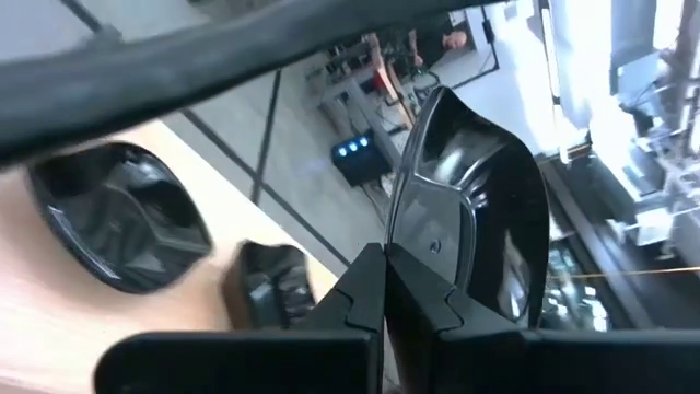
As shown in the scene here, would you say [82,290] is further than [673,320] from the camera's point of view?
No

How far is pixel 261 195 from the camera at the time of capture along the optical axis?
2.334 m

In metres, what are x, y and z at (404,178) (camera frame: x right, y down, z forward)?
(0.017, -0.007, 0.117)

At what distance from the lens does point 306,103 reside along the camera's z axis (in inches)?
147.15

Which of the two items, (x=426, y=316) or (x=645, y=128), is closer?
(x=426, y=316)

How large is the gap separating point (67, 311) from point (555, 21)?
453.1 centimetres

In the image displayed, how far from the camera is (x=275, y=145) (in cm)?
276.7

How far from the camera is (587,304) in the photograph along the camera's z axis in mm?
3845

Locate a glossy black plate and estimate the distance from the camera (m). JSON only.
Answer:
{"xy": [471, 208], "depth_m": 0.134}

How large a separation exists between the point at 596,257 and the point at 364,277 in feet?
16.144

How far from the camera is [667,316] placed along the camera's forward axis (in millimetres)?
3483

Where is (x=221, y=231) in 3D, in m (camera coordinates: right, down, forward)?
(-0.111, 0.026, 0.301)

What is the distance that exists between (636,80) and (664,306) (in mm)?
2267

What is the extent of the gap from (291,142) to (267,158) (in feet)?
1.708

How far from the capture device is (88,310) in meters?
0.186

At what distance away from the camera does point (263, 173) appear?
2.439 metres

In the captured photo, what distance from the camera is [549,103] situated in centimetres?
410.4

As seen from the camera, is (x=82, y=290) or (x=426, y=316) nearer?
(x=426, y=316)
